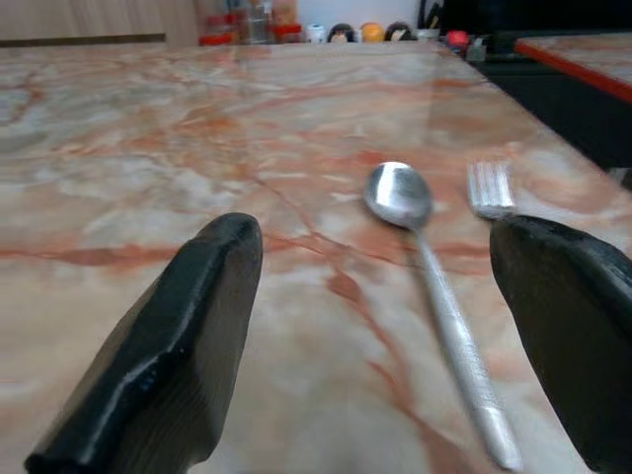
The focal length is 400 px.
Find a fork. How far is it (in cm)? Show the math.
Location: (489, 188)
Edges: (469, 193), (511, 187)
Apparent size = sqrt((511 - 469)**2 + (193 - 187)**2) = 42 px
Actual size ~ 2.7 cm
Depth = focal length * actual size / apparent size = 400 * 2.7 / 42 = 25.7 cm
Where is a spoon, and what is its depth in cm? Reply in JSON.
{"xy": [435, 285], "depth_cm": 17.3}
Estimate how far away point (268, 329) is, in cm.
15.7
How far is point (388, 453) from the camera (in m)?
0.115
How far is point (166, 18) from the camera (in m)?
1.024
